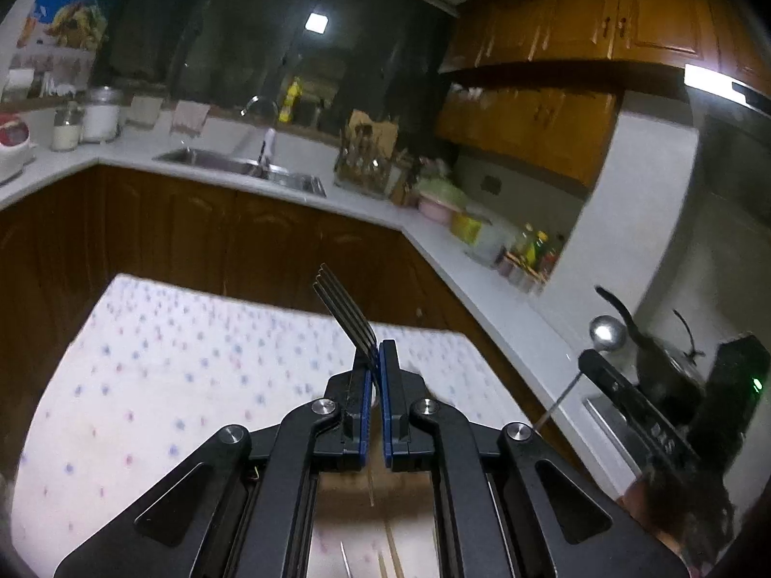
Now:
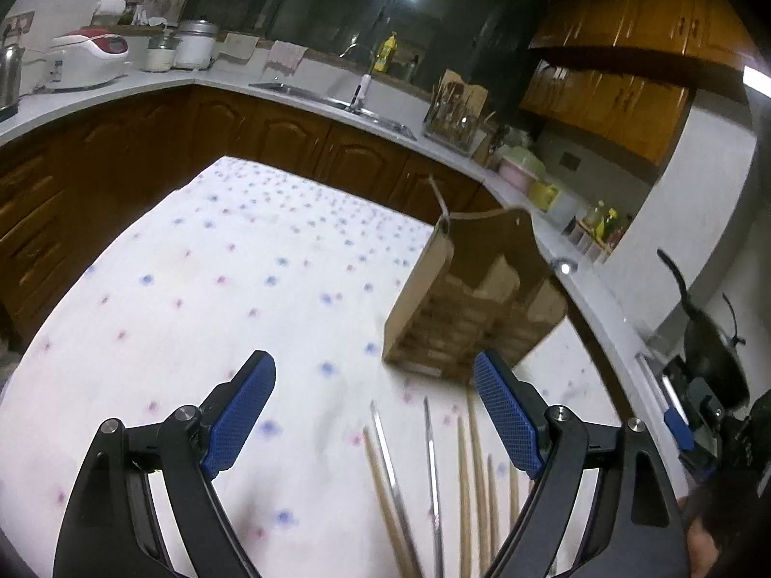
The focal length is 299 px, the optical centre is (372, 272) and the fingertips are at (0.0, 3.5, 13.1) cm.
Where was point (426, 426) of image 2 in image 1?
[344, 570]
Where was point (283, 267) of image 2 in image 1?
[181, 432]
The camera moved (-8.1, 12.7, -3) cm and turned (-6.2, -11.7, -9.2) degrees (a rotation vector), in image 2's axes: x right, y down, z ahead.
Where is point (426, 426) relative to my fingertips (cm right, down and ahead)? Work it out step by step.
Match in image 1: (344, 570)
Lens distortion: too large to triangulate
Depth by eye ≈ 24.8 cm
Right of the camera ≈ 5.0 cm
Down from the camera ≈ 14.4 cm
Offset = (right, down, depth) - fingertips = (5.0, 14.4, 24.8) - (0.0, 3.5, 13.1) = (5.0, 10.9, 11.7) cm
Between the fingers? no
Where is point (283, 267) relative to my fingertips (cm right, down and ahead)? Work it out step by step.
Match in image 1: (181, 432)
Lens distortion: too large to triangulate
Depth by eye ≈ 34.1 cm
Right of the camera ≈ -10.5 cm
Down from the camera ≈ -0.6 cm
Offset = (right, down, depth) - fingertips = (-10.5, -0.6, 34.1) - (0.0, 3.5, 13.1) = (-10.5, -4.1, 21.0) cm
Between the fingers? no
